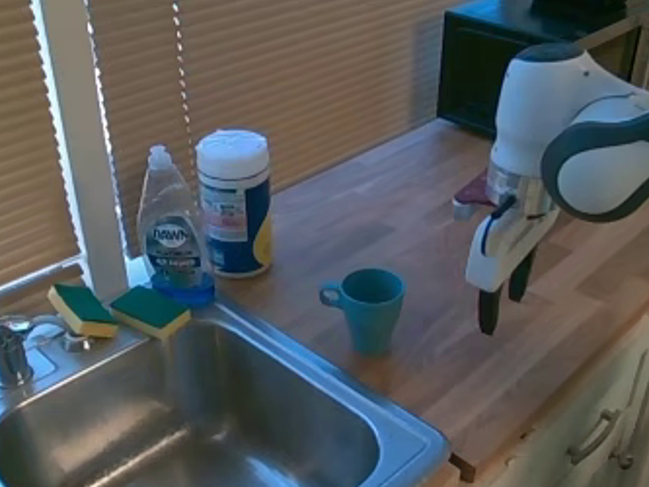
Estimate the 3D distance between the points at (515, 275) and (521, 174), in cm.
20.5
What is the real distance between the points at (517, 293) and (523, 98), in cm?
30.8
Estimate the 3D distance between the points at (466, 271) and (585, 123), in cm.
21.7
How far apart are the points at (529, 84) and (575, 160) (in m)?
0.117
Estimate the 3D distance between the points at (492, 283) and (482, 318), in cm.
10.4
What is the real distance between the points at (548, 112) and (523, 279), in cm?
27.5
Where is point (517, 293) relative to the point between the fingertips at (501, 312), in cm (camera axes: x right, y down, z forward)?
2.6, -2.3, 2.1
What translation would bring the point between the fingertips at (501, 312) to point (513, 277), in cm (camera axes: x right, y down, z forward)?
1.9, -4.4, 1.4
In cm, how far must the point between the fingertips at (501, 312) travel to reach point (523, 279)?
5.1
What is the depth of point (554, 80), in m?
0.793
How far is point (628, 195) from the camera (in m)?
0.719
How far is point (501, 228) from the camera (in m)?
0.851
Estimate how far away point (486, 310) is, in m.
0.946
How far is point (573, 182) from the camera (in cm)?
73.1
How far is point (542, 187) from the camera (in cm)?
85.5
